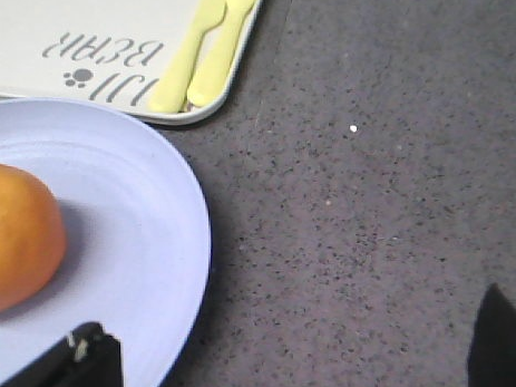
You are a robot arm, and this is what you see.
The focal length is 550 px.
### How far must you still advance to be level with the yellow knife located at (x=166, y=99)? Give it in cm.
25.7 cm.

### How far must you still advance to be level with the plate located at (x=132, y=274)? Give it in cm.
15.6 cm.

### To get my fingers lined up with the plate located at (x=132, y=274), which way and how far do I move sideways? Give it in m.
Left by 0.081 m.

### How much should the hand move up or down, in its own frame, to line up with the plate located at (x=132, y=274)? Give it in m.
Down by 0.062 m.

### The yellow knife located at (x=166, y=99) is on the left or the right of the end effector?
Left.

